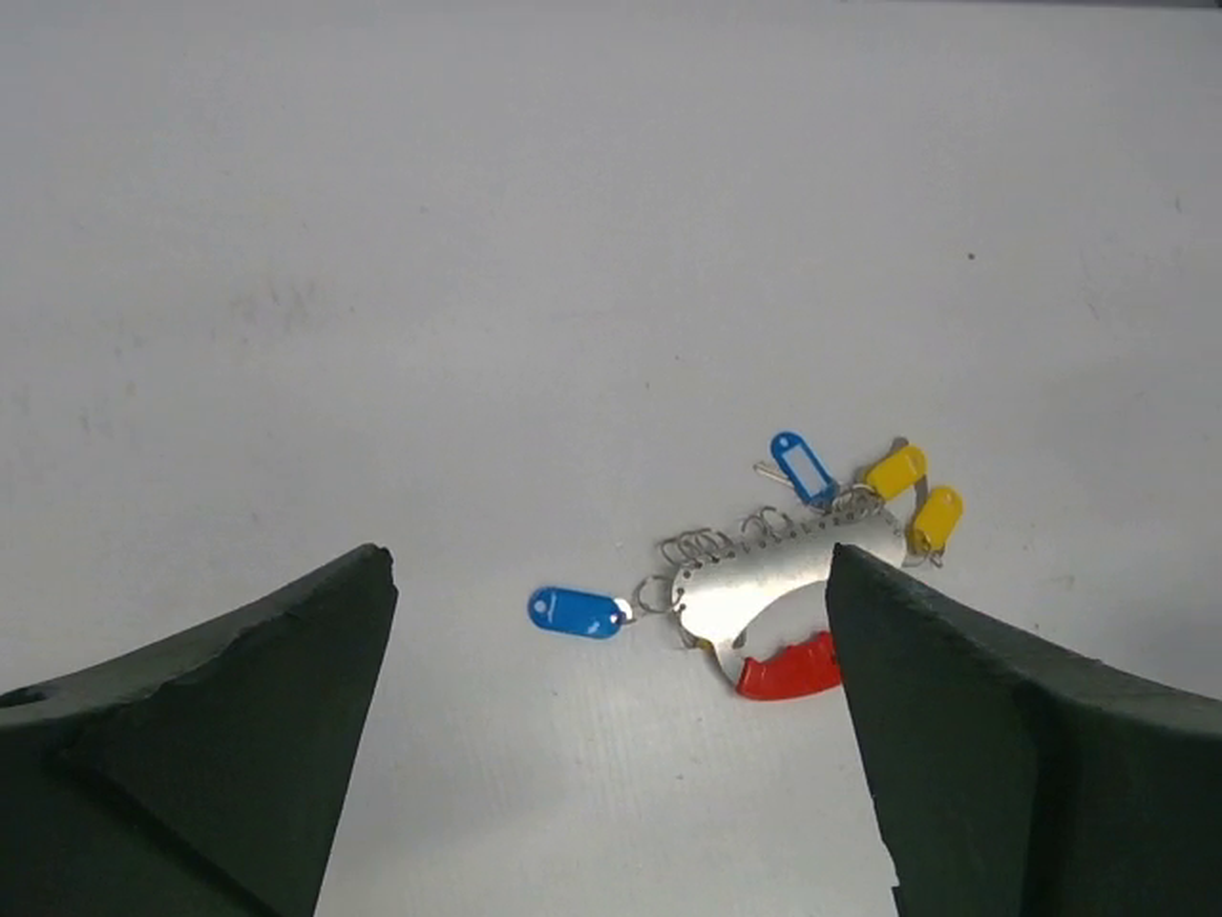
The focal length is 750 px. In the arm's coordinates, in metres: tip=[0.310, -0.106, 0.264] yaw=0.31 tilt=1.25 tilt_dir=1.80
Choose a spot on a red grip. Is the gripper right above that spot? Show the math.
Red grip: at (804, 669)
Going straight down, the gripper lands at: (506, 672)
Offset right in the image ≈ 0.157 m
Offset up in the image ≈ 0.005 m
Image right, in the arm's axes = (cos(yaw), sin(yaw)) = (cos(0.31), sin(0.31)) = (0.952, 0.305)
Image up, in the arm's axes = (-sin(yaw), cos(yaw)) = (-0.305, 0.952)
Move = offset right × image right + offset up × image up = 0.157 × (0.952, 0.305) + 0.005 × (-0.305, 0.952) = (0.148, 0.053) m
New position = tip + move = (0.310, -0.106) + (0.148, 0.053) = (0.458, -0.053) m
Length of the move = √(0.148² + 0.053²) = 0.157 m
Lined up (within 0.02 m)? 0.157 ≥ 0.02, so no
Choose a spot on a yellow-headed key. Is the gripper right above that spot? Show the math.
Yellow-headed key: at (902, 469)
Going straight down, the gripper lands at: (506, 672)
Offset right in the image ≈ 0.228 m
Offset up in the image ≈ 0.123 m
Image right, in the arm's axes = (cos(yaw), sin(yaw)) = (cos(0.31), sin(0.31)) = (0.952, 0.305)
Image up, in the arm's axes = (-sin(yaw), cos(yaw)) = (-0.305, 0.952)
Move = offset right × image right + offset up × image up = 0.228 × (0.952, 0.305) + 0.123 × (-0.305, 0.952) = (0.180, 0.187) m
New position = tip + move = (0.310, -0.106) + (0.180, 0.187) = (0.490, 0.081) m
Length of the move = √(0.180² + 0.187²) = 0.260 m
Lined up (within 0.02 m)? 0.260 ≥ 0.02, so no
